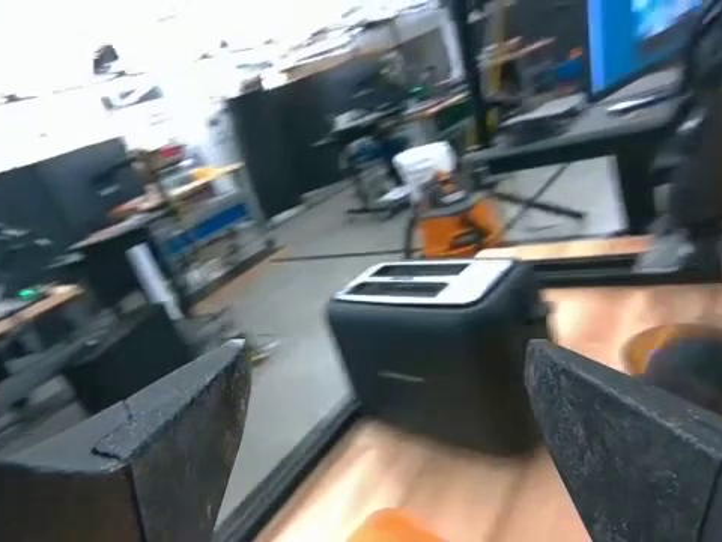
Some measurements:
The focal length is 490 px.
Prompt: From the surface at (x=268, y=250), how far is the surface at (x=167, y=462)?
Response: Approximately 5.0 m.

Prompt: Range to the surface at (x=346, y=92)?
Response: Approximately 4.7 m.

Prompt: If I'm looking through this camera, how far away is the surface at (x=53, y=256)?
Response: Approximately 2.8 m.

